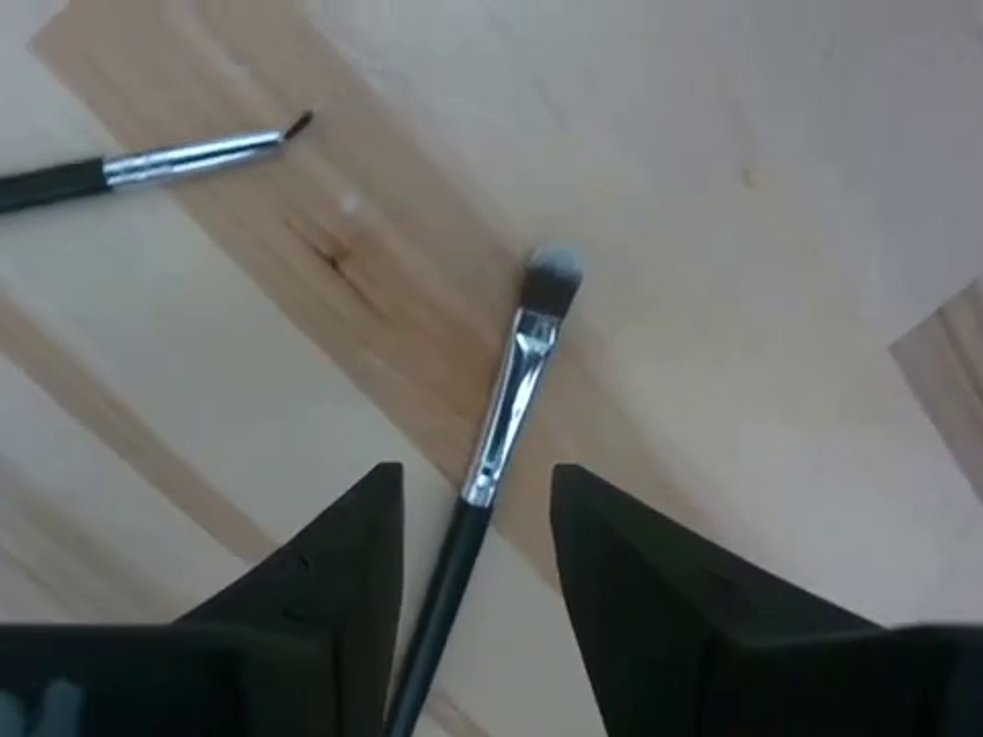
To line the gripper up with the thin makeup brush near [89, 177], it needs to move 6 centimeters to the left.
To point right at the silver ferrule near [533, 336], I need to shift 1 centimeter to the right and 2 centimeters up.
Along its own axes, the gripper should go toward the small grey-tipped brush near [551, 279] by 1 centimeter to the right and 3 centimeters up.
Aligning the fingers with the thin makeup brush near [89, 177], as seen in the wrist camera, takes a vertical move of 5 centimeters up.
